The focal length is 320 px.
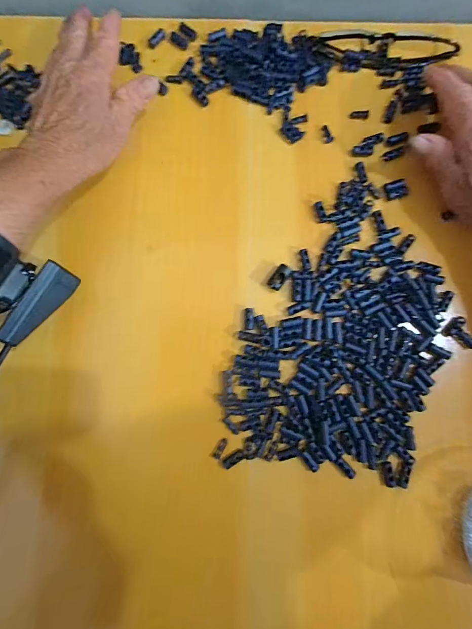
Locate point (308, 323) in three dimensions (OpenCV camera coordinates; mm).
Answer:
(61, 7, 268)

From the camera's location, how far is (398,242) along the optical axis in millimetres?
280

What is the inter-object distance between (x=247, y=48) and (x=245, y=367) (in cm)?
29.4

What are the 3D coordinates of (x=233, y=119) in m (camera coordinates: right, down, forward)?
(-0.002, -0.181, 0.296)

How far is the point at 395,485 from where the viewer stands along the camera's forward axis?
0.834ft

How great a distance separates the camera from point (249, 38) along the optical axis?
11.86 inches

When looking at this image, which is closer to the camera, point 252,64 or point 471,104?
point 471,104

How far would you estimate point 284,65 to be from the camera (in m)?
0.30

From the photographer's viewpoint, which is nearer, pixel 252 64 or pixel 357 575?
pixel 357 575

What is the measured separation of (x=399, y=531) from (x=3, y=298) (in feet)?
1.15

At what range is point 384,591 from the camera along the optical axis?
253 millimetres

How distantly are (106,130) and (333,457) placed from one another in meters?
0.31

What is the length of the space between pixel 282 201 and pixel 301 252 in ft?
0.17

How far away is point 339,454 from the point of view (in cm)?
25.6

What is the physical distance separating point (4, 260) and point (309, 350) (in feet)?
0.76

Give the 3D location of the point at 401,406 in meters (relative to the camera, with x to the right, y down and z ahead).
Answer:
(0.136, 0.076, 0.262)

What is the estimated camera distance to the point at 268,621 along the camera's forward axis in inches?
10.31

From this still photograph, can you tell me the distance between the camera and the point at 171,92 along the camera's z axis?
29.6 cm

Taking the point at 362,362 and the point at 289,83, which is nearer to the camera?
the point at 362,362

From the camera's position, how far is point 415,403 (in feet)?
0.86

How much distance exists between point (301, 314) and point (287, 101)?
199 millimetres
